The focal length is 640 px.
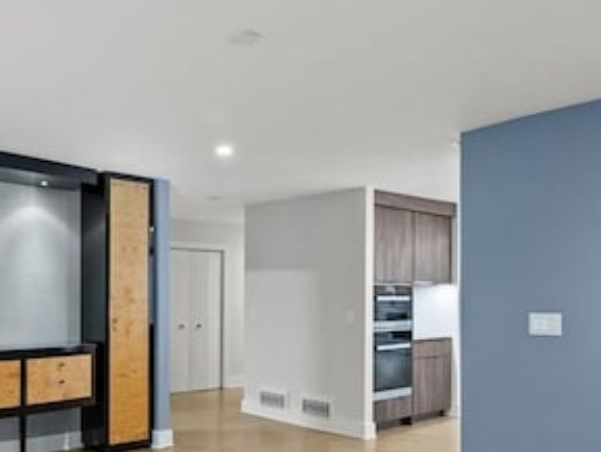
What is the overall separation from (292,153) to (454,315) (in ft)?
12.7

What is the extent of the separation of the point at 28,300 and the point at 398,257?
12.5 ft

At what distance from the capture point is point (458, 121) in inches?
176

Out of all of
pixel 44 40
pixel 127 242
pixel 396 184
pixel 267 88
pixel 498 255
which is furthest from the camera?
pixel 396 184

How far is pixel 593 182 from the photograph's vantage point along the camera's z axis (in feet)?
13.7

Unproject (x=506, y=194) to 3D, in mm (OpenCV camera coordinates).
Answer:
(1306, -179, 4541)

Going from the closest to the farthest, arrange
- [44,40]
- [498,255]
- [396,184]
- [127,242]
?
[44,40] < [498,255] < [127,242] < [396,184]

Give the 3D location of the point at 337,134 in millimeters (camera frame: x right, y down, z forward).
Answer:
(222, -608, 4564)

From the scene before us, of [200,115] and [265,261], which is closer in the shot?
[200,115]

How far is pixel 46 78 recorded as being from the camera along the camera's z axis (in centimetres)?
321

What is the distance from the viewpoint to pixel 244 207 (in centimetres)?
786

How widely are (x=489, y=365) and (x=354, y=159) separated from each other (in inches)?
74.0

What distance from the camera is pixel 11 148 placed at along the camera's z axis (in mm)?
4615

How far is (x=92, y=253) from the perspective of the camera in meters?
5.48

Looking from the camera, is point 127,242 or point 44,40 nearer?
point 44,40

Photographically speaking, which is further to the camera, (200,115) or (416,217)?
(416,217)

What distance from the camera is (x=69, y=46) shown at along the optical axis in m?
2.84

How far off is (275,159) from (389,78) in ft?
6.04

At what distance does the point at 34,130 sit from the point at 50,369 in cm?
190

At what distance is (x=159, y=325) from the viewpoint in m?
5.67

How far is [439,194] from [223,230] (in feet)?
11.7

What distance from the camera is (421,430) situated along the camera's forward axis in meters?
6.81

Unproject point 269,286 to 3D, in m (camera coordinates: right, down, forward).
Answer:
(-0.39, 0.70, 7.33)
